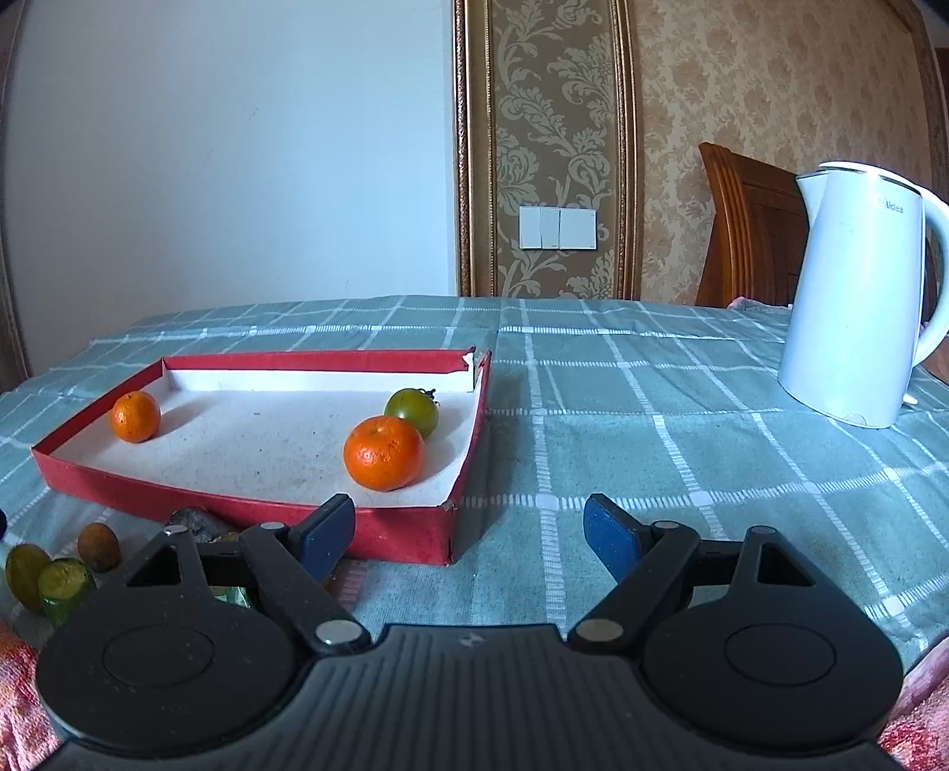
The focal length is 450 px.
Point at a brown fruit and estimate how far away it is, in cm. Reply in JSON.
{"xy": [104, 553], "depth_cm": 15.9}
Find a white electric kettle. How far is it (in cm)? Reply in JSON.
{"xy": [841, 341], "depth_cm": 28.3}
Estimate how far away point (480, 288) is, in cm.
88.5
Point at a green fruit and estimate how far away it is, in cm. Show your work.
Location: (416, 405)
Endpoints: (395, 393), (438, 420)
Apparent size = sqrt((438 - 395)^2 + (420 - 393)^2) = 51 px
Real size: about 3.2 cm
Distance from the camera = focal length * real size / apparent size = 450 * 3.2 / 51 = 28.2 cm
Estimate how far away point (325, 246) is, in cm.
87.6
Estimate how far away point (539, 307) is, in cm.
60.6
